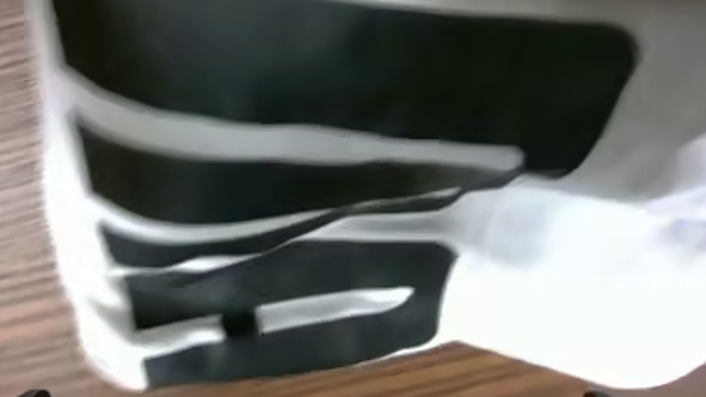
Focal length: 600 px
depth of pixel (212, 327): 154 millimetres
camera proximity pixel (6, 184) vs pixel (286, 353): pixel (6, 184)
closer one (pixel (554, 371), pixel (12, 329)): pixel (12, 329)
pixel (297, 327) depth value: 165 millimetres
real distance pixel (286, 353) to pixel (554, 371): 138 millimetres
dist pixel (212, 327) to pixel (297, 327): 24 millimetres
